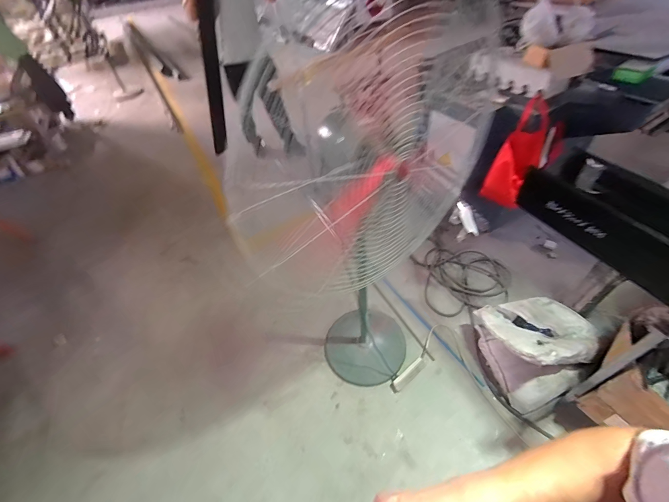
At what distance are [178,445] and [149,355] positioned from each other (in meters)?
0.517

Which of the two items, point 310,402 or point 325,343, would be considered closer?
point 310,402

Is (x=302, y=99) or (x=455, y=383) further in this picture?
(x=302, y=99)

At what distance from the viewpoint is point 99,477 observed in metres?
1.408

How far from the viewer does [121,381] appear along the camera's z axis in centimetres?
165.3

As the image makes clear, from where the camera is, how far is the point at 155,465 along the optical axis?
4.649ft

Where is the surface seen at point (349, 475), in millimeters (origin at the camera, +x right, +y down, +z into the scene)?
(63, 940, 1292)

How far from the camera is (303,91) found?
230.4cm

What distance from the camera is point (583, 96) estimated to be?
4.599ft

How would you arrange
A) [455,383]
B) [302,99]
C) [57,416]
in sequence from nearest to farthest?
[455,383] → [57,416] → [302,99]

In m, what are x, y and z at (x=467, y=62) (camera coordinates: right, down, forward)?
(0.683, -0.966, 1.583)

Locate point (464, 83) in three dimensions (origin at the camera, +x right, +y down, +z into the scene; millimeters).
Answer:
(697, -902, 1655)

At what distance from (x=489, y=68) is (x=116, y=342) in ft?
8.378

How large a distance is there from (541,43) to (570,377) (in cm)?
149.5

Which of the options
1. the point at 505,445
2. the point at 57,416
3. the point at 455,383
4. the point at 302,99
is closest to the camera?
the point at 505,445

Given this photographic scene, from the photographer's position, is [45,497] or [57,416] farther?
[57,416]

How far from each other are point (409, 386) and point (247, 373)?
0.823 m

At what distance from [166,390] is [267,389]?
1.701 ft

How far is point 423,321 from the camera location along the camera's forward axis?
176.0 centimetres

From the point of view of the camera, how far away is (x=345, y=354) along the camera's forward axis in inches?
62.97

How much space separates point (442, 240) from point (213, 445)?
1833 millimetres

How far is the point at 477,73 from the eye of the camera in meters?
1.576

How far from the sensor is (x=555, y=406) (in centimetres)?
134.9
